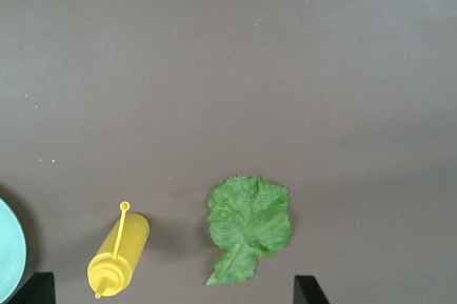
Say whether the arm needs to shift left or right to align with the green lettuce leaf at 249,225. right
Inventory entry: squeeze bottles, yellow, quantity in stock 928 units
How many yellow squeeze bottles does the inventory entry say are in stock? The entry lists 928 units in stock.
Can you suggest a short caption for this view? Squeeze bottle and leaf on a table
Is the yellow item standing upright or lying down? It is lying on its side.
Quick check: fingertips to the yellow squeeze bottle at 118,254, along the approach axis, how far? about 10.5 inches
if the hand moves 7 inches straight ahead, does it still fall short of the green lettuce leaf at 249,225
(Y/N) Y
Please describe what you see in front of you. I see a yellow squeeze bottle and a green leaf on a plain grey-brown surface, with part of a light blue round object at the left edge and two dark gripper tips at the bottom.
